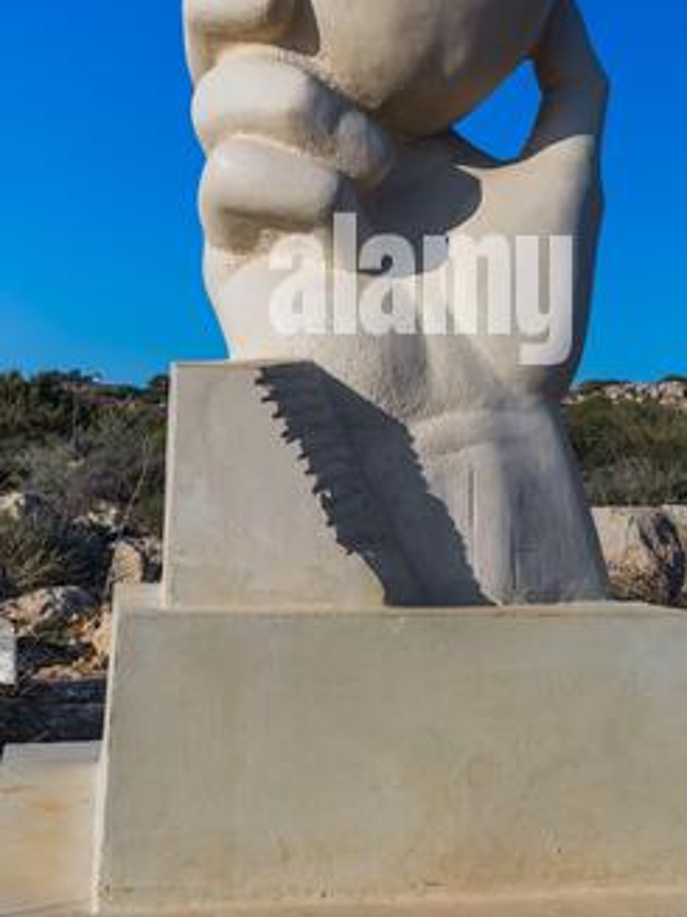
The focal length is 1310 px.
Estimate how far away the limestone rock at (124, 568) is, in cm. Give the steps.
Opposite edges: (126, 540), (126, 586)
Physical size ~ 30.3 cm
Apparent size = 586 - 540 = 46 px
Distance = focal length * physical size / apparent size = 1310 * 30.3 / 46 = 862.9 cm
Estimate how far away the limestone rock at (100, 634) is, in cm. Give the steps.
Opposite edges: (103, 607), (98, 661)
Physical size ~ 31.3 cm
Apparent size = sqrt((103 - 98)**2 + (661 - 607)**2) = 54 px
Distance = focal length * physical size / apparent size = 1310 * 31.3 / 54 = 759.3 cm
